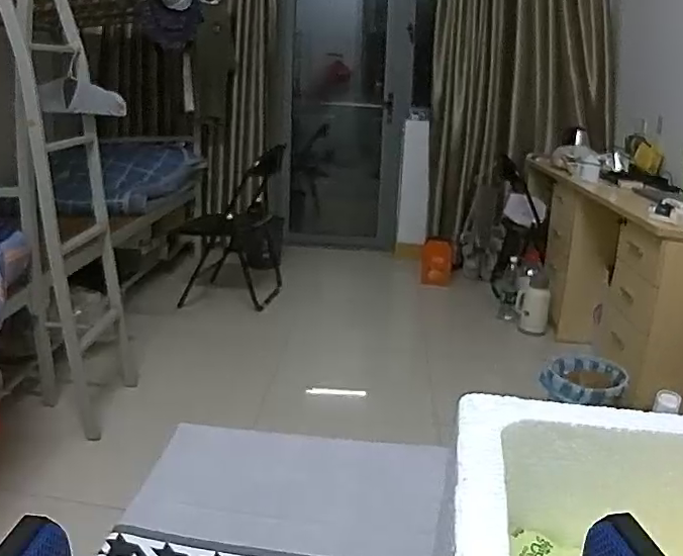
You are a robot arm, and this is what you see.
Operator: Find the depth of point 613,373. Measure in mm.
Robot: Approx. 1779 millimetres
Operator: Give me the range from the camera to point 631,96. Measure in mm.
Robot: Approx. 3221 millimetres
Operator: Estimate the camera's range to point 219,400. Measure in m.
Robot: Approx. 2.085 metres
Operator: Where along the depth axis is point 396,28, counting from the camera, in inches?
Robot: Approx. 145.3 inches
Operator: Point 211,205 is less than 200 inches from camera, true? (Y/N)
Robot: Y
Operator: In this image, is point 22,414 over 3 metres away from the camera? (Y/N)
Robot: N
